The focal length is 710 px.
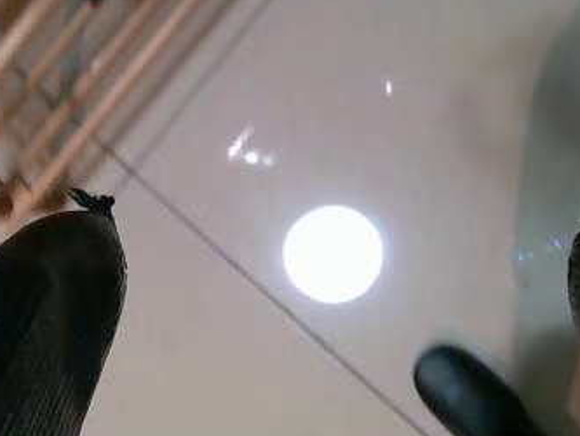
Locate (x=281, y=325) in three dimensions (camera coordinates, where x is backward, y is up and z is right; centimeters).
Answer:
(-72.5, -10.8, -0.9)

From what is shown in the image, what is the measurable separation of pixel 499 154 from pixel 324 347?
0.26m

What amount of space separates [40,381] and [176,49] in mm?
666

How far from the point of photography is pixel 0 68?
42.8cm

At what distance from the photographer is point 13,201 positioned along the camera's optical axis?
0.63m

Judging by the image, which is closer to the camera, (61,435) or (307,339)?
(61,435)

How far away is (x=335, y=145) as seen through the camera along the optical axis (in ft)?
2.28

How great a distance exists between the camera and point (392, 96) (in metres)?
0.68

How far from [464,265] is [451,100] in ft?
0.52

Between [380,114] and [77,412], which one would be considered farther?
[380,114]

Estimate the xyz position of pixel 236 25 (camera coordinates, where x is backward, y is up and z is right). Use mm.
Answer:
(-693, 192, -54)

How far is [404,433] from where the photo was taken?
0.71 metres

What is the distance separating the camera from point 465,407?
653 mm

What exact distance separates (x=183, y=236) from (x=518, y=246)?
0.33m

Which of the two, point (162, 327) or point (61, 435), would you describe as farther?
point (162, 327)

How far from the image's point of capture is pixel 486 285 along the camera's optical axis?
0.68 metres

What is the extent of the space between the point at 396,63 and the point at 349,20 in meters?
0.06

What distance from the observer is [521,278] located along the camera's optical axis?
0.67 meters

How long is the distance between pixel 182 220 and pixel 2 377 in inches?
26.60

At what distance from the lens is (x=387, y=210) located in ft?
2.27

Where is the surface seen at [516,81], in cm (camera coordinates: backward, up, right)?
(-66.1, 13.0, 21.4)
